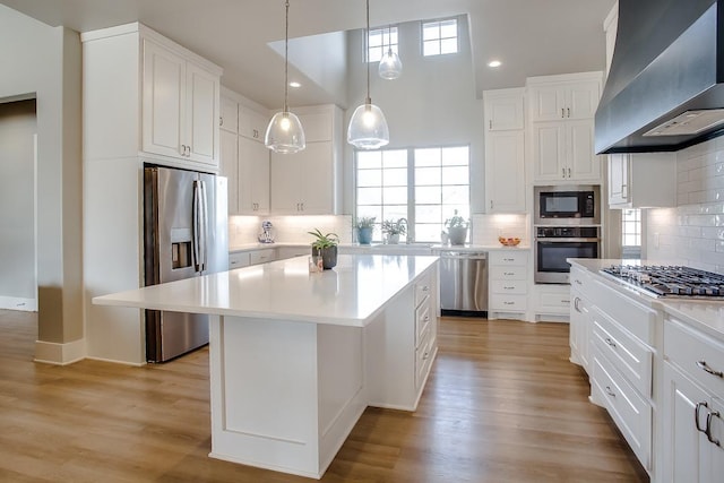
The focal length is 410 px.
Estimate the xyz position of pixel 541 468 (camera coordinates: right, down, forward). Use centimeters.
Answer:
(85, 107, 195)

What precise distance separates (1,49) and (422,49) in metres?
4.81

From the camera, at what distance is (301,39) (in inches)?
177

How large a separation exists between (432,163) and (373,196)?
0.99 m

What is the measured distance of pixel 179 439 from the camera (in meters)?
2.25

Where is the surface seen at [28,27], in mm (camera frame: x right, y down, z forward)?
(-2947, -1891, 3650)

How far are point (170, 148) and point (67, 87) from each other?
92 centimetres

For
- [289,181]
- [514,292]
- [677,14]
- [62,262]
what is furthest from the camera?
[289,181]

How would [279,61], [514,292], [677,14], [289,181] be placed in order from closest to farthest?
[677,14], [279,61], [514,292], [289,181]

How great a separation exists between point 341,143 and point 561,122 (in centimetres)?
296

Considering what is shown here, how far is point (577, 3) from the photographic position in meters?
3.05

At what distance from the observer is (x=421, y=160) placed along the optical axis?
19.7 feet

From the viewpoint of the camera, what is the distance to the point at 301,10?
3.18 meters

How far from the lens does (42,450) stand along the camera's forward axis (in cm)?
215

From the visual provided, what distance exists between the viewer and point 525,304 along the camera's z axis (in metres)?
4.97

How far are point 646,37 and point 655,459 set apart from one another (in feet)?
6.07

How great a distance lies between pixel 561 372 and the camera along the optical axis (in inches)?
127

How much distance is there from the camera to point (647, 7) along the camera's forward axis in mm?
2014

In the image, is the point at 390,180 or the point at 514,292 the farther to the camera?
the point at 390,180

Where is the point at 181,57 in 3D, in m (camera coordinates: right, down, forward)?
(-1.65, -1.69, 3.78)

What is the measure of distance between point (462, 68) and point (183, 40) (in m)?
3.65

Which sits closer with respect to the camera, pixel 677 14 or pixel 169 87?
pixel 677 14
